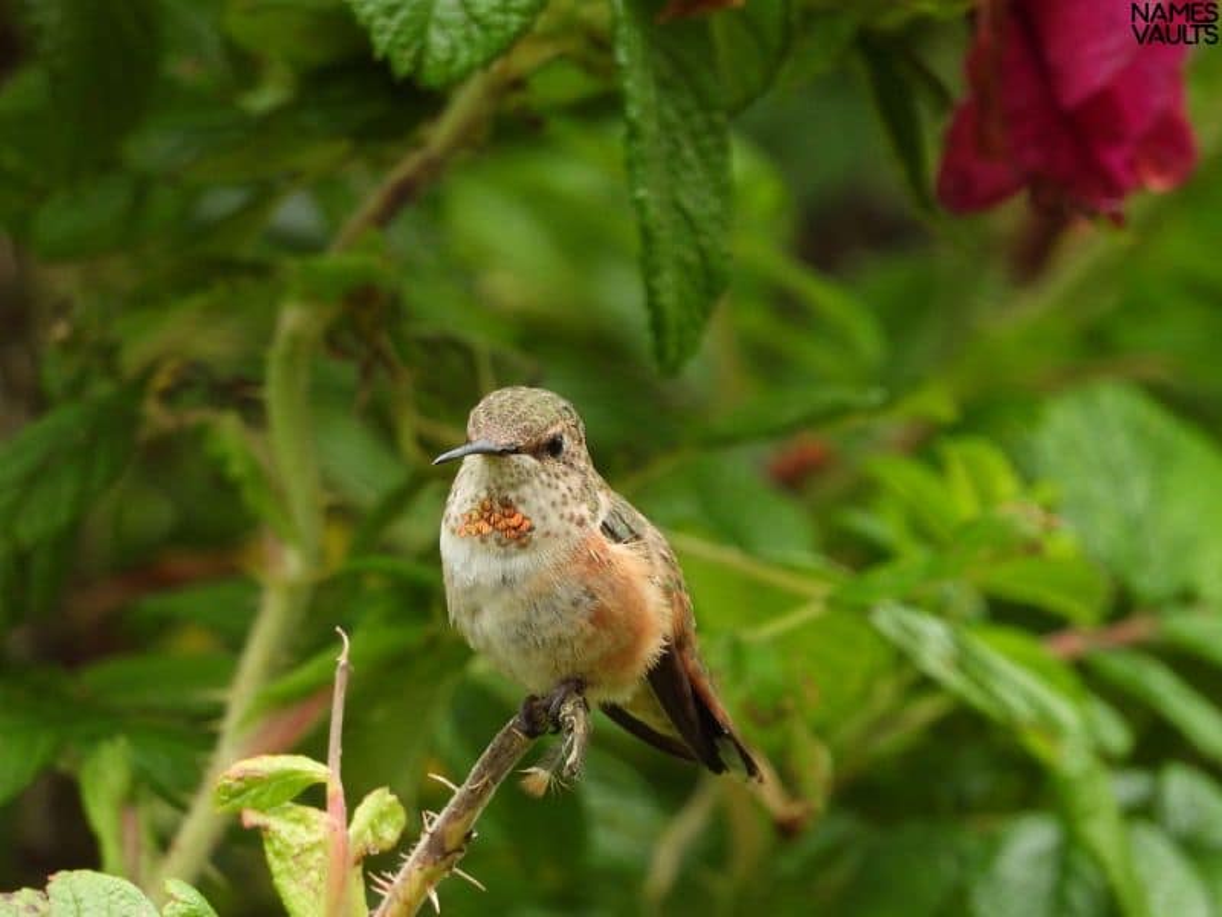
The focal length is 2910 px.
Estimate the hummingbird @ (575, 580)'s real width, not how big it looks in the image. about 0.033 meters
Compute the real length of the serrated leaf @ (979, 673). about 0.043 meters
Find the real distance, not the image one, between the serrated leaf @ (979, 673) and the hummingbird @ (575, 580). about 0.104 meters
